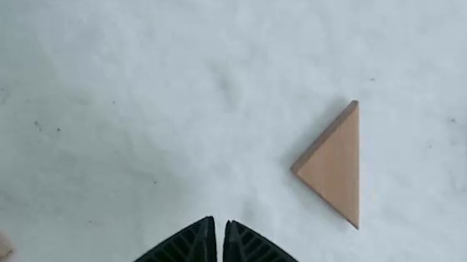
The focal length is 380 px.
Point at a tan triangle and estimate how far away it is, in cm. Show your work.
Position in the image: (335, 165)
Endpoints: (293, 164), (359, 164)
Size in pixels = 359 - 293 = 66 px
Actual size ≈ 2.4 cm
Depth = focal length · actual size / size in pixels = 380 · 2.4 / 66 = 13.8 cm
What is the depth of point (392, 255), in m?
0.152
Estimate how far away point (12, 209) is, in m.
0.158
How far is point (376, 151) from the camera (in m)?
0.143
